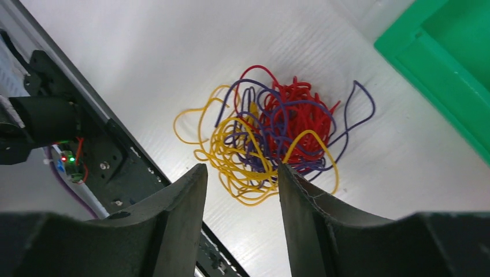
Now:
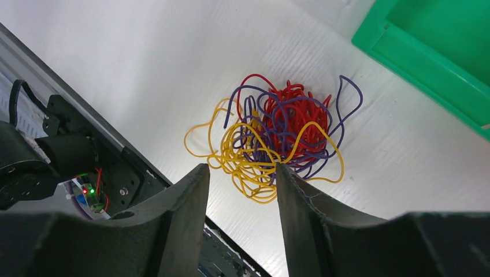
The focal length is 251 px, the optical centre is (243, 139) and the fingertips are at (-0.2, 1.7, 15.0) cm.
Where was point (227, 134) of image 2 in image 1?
[219, 127]
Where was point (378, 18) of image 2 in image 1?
[412, 23]
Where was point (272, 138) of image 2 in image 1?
[267, 139]
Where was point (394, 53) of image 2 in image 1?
[420, 67]
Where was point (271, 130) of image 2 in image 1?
[268, 131]
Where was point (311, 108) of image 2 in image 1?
[316, 113]
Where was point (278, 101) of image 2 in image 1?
[280, 100]
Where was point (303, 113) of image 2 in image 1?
[305, 117]
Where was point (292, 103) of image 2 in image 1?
[295, 105]
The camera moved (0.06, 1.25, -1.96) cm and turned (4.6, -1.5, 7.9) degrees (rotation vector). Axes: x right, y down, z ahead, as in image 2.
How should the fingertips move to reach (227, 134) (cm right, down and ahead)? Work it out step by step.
In image 1: (219, 127)
Lens distortion: small
Without the rotation = (219, 127) rotated by (-4.6, 1.5, -7.9) degrees = (226, 150)
Shift in y = 150 − 134 = 16 px
Pixels from centre = 150 − 139 = 11 px
Depth = (focal length × move down − pixels from centre × move ahead) ÷ shift = (251 × 1.25 − 11 × (-1.96)) ÷ 16 = (313.75 − (-21.56)) ÷ 16 = 335.31 ÷ 16 = 21.0 cm
Right of the camera = (x − centre x) × depth ÷ focal length = (227 − 243) × 21.0 ÷ 251 = -1.3 cm
Down from the camera = (y − centre y) × depth ÷ focal length = (134 − 139) × 21.0 ÷ 251 = -0.4 cm
From the fingertips = (right, down, depth) − fingertips = (-1.3, -0.4, 21.0) − (-0.2, 1.7, 15.0) = (-1.1, -2.1, 6.0) cm
Is that point where the fingertips would close? no
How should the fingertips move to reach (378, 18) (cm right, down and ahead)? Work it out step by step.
In image 1: (412, 23)
Lens distortion: small
Without the rotation = (412, 23) rotated by (-4.6, 1.5, -7.9) degrees = (399, 23)
Shift in x = 399 − 378 = 21 px
Pixels from centre = 399 − 243 = 156 px
Depth = (focal length × move right − pixels from centre × move ahead) ÷ shift = (251 × 0.06 − 156 × (-1.96)) ÷ 21 = (15.06 − (-305.76)) ÷ 21 = 320.82 ÷ 21 = 15.3 cm
Right of the camera = (x − centre x) × depth ÷ focal length = (378 − 243) × 15.3 ÷ 251 = 8.2 cm
Down from the camera = (y − centre y) × depth ÷ focal length = (18 − 139) × 15.3 ÷ 251 = -7.4 cm
From the fingertips = (right, down, depth) − fingertips = (8.2, -7.4, 15.3) − (-0.2, 1.7, 15.0) = (8.4, -9.1, 0.3) cm
Is that point where the fingertips would close? no
